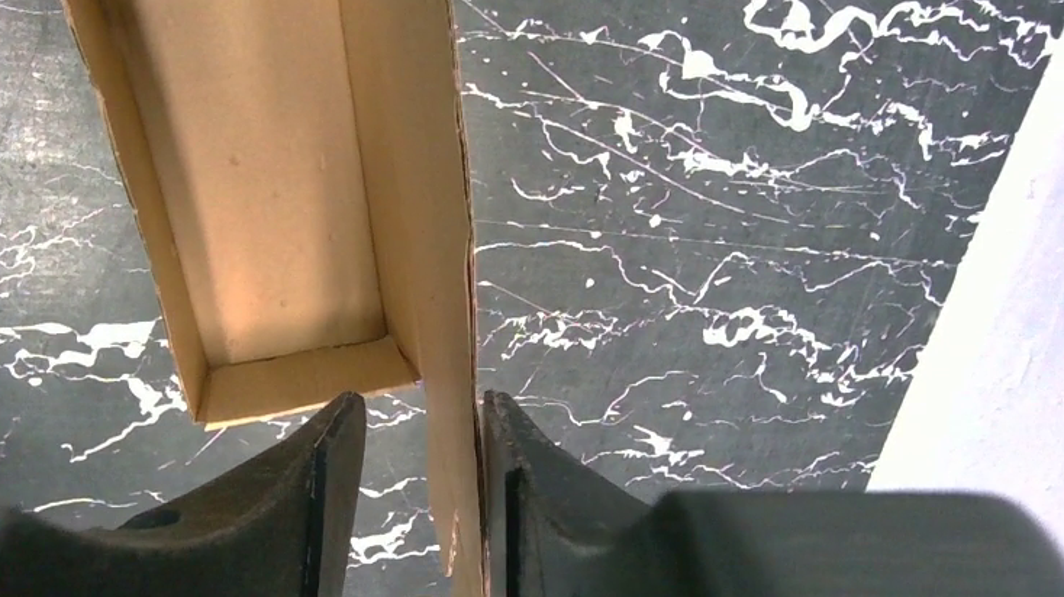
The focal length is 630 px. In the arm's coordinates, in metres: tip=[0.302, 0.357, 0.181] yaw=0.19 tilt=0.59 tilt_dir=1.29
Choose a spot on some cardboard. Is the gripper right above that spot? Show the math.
Cardboard: at (277, 78)
Where the gripper would land: (329, 252)
Gap right in the picture ~ -0.017 m
Gap up in the picture ~ 0.077 m
Picture right, in the arm's axes = (cos(yaw), sin(yaw)) = (cos(0.19), sin(0.19)) = (0.982, 0.189)
Picture up, in the arm's axes = (-sin(yaw), cos(yaw)) = (-0.189, 0.982)
Move = gap right * picture right + gap up * picture up = -0.017 * (0.982, 0.189) + 0.077 * (-0.189, 0.982) = (-0.031, 0.072) m
New position = tip + move = (0.302, 0.357) + (-0.031, 0.072) = (0.271, 0.429) m
Length of the move = sqrt((-0.031)**2 + 0.072**2) = 0.078 m
Lined up (within 0.02 m)? 0.078 >= 0.02, so no
